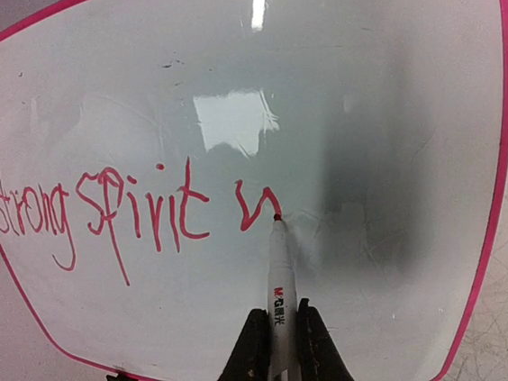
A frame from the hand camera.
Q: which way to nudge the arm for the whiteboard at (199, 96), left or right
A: left
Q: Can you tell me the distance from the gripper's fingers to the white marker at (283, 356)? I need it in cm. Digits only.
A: 2.8
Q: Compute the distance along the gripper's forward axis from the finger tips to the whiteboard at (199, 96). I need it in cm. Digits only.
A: 6.9
